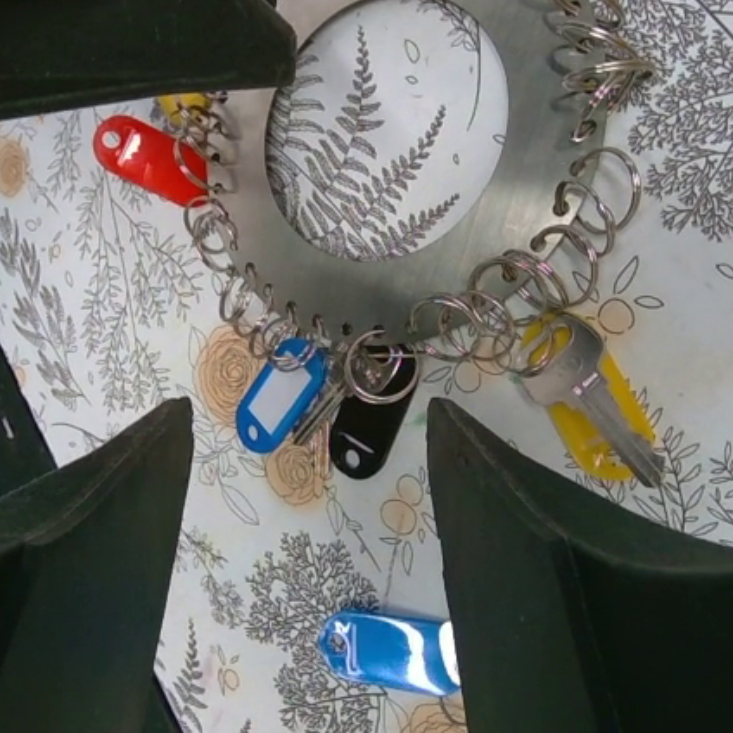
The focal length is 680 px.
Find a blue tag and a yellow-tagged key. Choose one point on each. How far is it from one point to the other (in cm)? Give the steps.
Blue tag: pixel (384, 650), depth ≈ 21.4 cm
Yellow-tagged key: pixel (586, 446), depth ≈ 18.3 cm
Difference across the image ≈ 8.7 cm
Depth difference = 21.4 - 18.3 = 3.1 cm
Total distance = √(difference across the image² + depth difference²) = √(8.7² + 3.1²) = 9.2 cm
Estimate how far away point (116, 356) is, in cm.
29.3
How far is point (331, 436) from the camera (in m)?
0.23
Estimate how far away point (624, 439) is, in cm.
17.4
